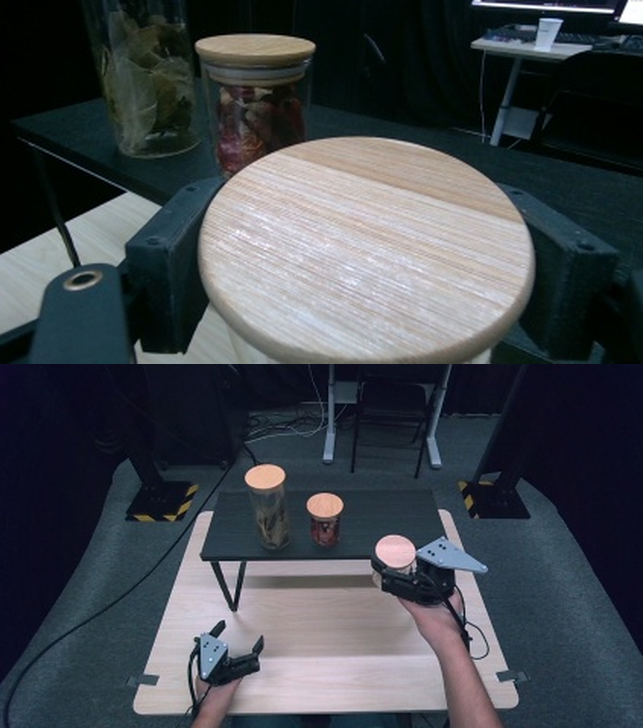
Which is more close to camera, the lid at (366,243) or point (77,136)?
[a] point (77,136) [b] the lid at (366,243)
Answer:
b
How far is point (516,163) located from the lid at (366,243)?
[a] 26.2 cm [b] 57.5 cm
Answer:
a
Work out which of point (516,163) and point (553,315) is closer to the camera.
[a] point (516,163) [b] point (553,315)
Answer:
b
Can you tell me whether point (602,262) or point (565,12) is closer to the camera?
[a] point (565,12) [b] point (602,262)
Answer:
b
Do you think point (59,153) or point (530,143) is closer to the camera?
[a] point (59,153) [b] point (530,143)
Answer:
a
